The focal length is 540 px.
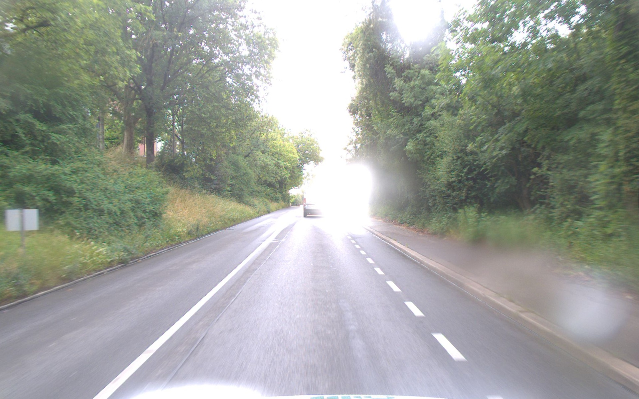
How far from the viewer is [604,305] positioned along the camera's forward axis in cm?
706

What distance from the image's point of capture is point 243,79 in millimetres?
32720

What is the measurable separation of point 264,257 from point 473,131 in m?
8.46

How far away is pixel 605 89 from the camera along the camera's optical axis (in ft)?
34.7

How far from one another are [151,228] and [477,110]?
11501 millimetres

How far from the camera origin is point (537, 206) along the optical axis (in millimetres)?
14623

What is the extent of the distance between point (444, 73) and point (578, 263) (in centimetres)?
652

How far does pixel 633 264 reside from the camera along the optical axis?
765cm

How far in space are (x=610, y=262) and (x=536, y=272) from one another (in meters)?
1.87

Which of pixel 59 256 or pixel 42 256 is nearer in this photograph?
pixel 42 256

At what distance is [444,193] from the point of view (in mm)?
19617

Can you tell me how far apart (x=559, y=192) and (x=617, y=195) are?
2004 mm

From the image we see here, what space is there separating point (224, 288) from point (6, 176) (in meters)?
8.70

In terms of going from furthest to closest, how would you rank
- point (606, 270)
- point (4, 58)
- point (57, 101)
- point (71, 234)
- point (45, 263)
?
point (57, 101) → point (4, 58) → point (71, 234) → point (45, 263) → point (606, 270)

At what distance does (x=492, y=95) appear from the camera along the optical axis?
48.0 feet

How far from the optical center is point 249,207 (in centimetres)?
5169

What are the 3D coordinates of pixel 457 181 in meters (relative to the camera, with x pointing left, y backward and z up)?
(-4.41, -17.89, 0.46)

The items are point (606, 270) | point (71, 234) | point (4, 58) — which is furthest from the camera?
point (4, 58)

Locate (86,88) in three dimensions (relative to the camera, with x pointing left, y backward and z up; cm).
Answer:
(860, -1938, 369)

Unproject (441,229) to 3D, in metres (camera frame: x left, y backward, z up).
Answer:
(-4.21, -19.34, -1.13)

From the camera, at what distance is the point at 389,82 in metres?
25.5

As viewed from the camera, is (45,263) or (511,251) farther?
(511,251)

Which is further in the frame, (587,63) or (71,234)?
(71,234)
